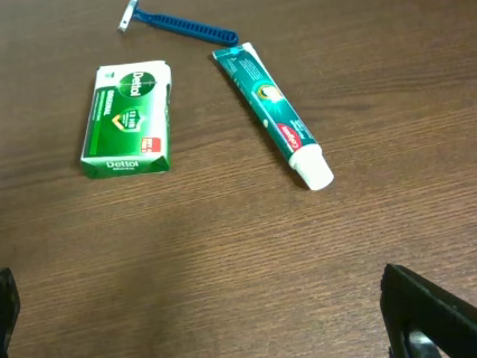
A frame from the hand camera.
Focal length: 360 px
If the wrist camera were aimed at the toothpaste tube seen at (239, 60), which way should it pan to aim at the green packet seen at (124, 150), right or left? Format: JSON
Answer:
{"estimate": "left"}
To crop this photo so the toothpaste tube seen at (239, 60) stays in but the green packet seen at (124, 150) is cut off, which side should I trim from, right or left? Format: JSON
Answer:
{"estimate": "left"}
